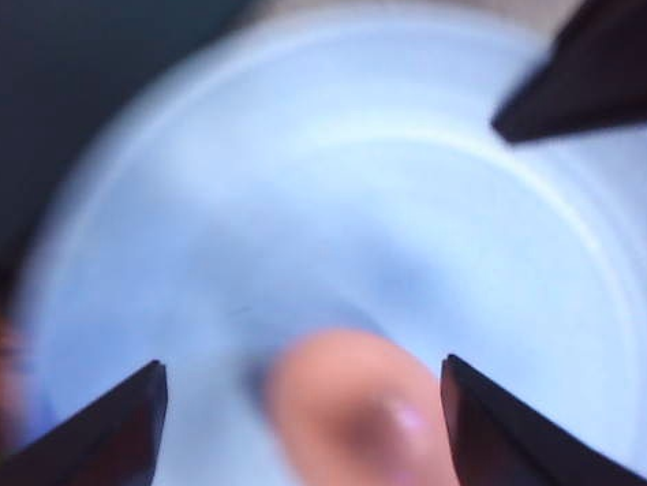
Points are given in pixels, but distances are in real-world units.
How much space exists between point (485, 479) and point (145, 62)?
0.267m

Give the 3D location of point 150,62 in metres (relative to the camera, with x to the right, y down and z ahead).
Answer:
(-0.086, -0.091, 0.307)

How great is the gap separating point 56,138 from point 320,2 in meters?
0.150

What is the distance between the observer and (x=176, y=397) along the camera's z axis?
0.726 feet

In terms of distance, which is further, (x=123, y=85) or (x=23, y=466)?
(x=123, y=85)

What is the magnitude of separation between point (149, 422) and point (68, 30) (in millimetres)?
260

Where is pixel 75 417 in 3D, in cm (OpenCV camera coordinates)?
(-4.0, 2.8, 10.0)

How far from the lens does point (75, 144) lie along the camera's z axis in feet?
0.969

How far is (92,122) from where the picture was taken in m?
0.299

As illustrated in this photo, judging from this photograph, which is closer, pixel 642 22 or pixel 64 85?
pixel 642 22

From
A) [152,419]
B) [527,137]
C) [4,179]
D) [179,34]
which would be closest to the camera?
[152,419]

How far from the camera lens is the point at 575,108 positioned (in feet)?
0.506

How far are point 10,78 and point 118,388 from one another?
0.811 feet

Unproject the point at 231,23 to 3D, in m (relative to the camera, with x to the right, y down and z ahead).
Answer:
(-0.047, -0.112, 0.313)

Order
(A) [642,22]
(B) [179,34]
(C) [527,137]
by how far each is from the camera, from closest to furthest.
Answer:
(A) [642,22] < (C) [527,137] < (B) [179,34]

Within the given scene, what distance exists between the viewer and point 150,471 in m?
0.116

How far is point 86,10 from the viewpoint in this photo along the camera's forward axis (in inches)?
12.24

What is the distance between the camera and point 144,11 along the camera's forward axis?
313 millimetres

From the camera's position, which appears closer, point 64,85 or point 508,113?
point 508,113

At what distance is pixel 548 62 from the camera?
0.160m

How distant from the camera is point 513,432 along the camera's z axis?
9.5cm

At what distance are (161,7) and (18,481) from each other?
0.281 meters
